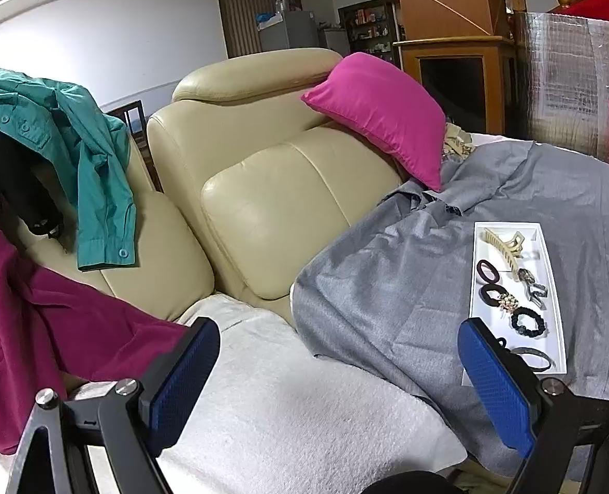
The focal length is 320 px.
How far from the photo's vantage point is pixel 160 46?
319.9 cm

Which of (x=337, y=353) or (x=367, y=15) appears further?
(x=367, y=15)

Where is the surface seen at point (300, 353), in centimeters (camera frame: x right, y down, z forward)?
(-0.9, 16.2, 46.5)

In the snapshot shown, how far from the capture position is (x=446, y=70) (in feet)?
3.267

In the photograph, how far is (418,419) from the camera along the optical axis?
35.2 cm

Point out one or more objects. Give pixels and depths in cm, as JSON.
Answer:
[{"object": "white towel", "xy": [285, 422], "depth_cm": 34.7}, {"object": "magenta cushion", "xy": [383, 111], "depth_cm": 66.6}, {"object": "beige leather sofa", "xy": [259, 199], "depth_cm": 62.5}]

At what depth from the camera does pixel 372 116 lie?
665 mm

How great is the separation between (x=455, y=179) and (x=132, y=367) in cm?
82.5

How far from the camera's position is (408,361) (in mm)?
421

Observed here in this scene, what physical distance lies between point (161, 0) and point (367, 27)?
3.418 meters

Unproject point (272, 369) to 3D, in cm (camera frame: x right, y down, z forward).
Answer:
(-4.8, 17.6, 43.1)

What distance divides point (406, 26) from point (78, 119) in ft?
3.890

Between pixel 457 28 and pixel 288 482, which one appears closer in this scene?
pixel 288 482

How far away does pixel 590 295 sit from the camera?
1.152 ft

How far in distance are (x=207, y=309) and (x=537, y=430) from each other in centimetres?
60.6

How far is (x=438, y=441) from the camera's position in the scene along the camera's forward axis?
345 mm

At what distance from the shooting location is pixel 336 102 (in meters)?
0.667

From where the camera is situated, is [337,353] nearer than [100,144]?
Yes
